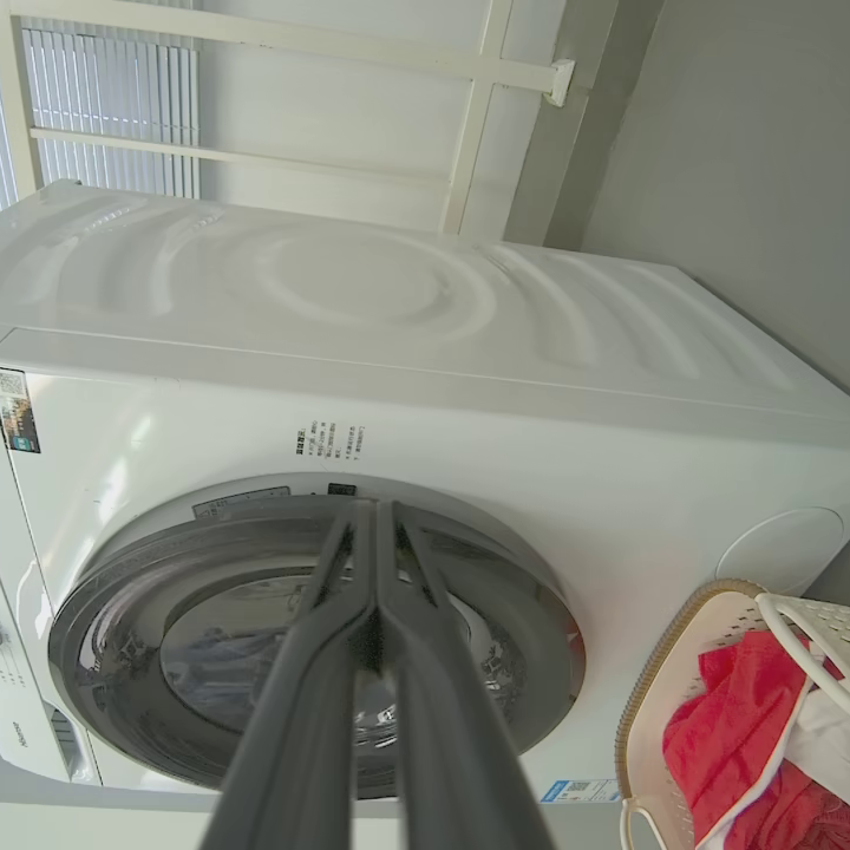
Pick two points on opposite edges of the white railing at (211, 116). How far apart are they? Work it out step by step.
Real span: about 88.4 cm
Opposite edges: (4, 116), (485, 116)
Apparent span = 485 - 4 = 481 px
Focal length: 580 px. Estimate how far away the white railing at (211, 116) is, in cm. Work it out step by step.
Depth = focal length * real span / apparent span = 580 * 88.4 / 481 = 106.6 cm
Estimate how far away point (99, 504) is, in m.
0.448
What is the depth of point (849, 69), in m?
0.529
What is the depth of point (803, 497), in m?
0.445
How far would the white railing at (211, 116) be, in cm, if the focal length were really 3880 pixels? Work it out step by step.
Depth = focal length * real span / apparent span = 3880 * 88.4 / 481 = 713.1 cm
